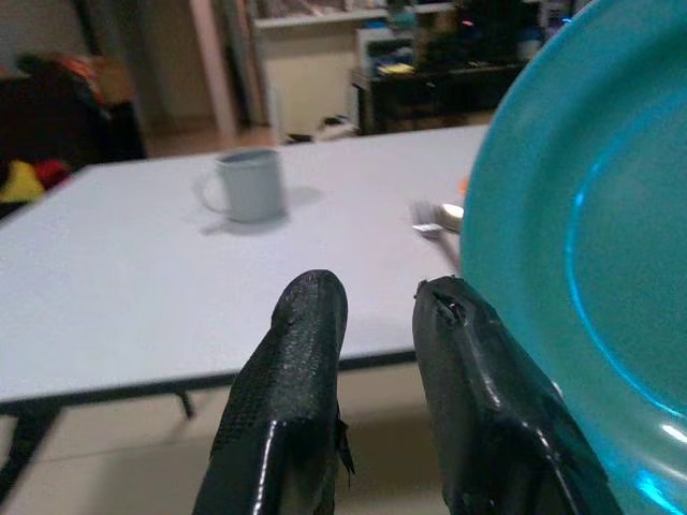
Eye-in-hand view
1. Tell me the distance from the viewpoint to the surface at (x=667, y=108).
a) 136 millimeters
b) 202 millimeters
a) 136 millimeters
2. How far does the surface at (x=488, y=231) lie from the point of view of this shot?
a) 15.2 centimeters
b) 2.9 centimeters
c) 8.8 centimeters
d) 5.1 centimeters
a) 15.2 centimeters
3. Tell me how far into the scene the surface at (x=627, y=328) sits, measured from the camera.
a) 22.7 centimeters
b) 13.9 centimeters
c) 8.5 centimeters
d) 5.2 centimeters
b) 13.9 centimeters
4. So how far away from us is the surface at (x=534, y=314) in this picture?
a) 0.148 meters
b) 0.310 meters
a) 0.148 meters
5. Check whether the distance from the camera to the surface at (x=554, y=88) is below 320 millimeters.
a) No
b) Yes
b) Yes
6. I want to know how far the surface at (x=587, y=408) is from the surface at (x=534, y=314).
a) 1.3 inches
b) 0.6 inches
a) 1.3 inches
